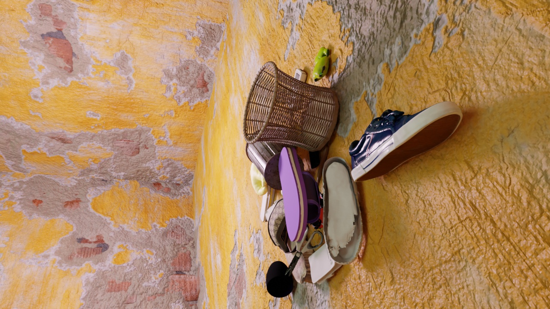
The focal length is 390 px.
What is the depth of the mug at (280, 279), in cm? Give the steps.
Edge pixels: (279, 260), (279, 297)
Real span across the view ≈ 11.8 cm
Span in pixels = 297 - 260 = 37 px
Depth = focal length × real span / span in pixels = 390 × 11.8 / 37 = 124.4 cm
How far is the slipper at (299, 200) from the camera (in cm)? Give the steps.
Edge pixels: (287, 147), (300, 242)
Real span across the view ≈ 24.3 cm
Span in pixels = √((300 - 287)² + (242 - 147)²) = 96 px
Depth = focal length × real span / span in pixels = 390 × 24.3 / 96 = 98.7 cm
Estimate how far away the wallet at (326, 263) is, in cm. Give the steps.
Edge pixels: (312, 283), (339, 263)
Real span across the view ≈ 8.5 cm
Span in pixels = √((339 - 312)² + (283 - 263)²) = 34 px
Depth = focal length × real span / span in pixels = 390 × 8.5 / 34 = 97.5 cm
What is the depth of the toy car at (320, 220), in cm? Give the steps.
Edge pixels: (319, 193), (318, 229)
Real span across the view ≈ 9.7 cm
Span in pixels = √((319 - 318)² + (229 - 193)²) = 36 px
Depth = focal length × real span / span in pixels = 390 × 9.7 / 36 = 105.1 cm
